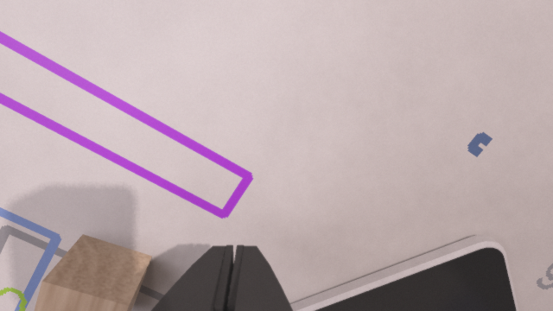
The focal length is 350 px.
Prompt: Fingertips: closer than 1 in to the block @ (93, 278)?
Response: no

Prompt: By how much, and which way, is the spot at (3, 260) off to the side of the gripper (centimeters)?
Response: 10.0 cm left

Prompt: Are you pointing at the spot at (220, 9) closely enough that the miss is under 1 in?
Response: no

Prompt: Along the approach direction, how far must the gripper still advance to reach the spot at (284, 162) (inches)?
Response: around 1.5 in

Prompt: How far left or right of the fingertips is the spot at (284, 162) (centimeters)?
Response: 1.6 cm right

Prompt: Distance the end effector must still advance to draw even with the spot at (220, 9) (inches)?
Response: around 1.5 in

